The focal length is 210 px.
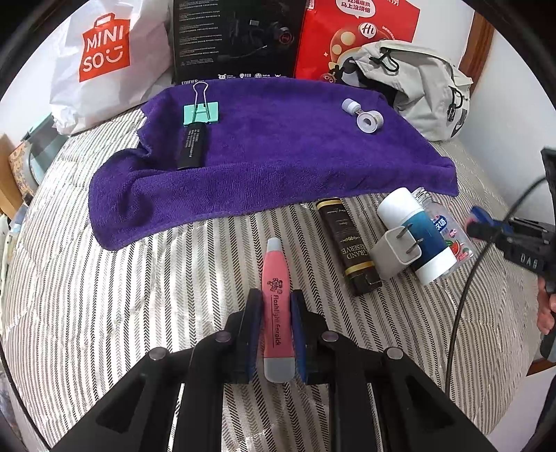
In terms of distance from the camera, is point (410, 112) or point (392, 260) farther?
point (410, 112)

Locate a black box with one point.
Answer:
(236, 38)

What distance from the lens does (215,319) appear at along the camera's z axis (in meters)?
0.117

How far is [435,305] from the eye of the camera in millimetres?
131

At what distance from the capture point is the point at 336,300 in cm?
13.1

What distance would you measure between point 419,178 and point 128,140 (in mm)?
341

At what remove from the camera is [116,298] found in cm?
11.3

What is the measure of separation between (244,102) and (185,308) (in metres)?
0.262

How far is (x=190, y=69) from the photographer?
0.251m

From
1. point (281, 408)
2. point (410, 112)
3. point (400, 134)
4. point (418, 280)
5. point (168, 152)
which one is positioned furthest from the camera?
point (410, 112)

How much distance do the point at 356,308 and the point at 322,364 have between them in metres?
0.074

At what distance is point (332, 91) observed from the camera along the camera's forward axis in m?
0.263

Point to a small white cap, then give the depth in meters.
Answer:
(348, 105), 0.253 meters

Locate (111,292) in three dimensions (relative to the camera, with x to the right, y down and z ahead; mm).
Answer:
(-115, 36, 115)

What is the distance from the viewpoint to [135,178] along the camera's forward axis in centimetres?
11.6

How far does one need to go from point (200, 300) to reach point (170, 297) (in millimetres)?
20

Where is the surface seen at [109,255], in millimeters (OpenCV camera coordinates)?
(-127, 11, 128)

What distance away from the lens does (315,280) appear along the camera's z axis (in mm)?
137

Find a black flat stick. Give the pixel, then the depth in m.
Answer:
(190, 146), 0.172 m

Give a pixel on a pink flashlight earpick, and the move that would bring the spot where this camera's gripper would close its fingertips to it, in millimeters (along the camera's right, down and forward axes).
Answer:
(275, 306), offset (1, 0, -21)

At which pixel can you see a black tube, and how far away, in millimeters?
[349, 247], 140 millimeters

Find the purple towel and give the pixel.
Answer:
[264,156]
